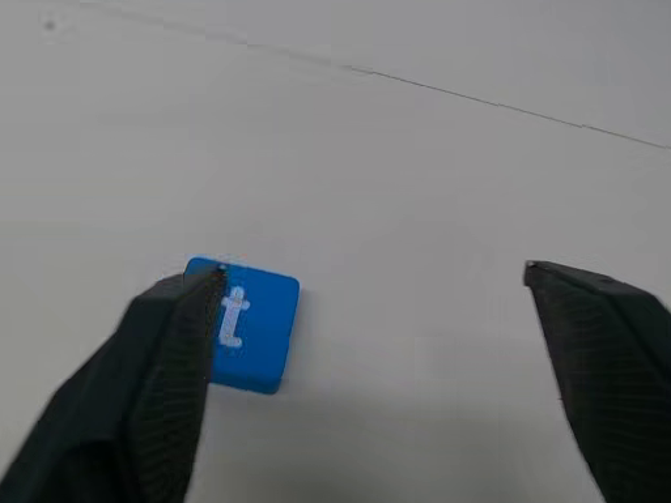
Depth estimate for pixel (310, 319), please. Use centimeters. 17.1
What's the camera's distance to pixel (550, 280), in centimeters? 9.5
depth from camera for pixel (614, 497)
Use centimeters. 7.5
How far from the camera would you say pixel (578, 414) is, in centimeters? 8.4
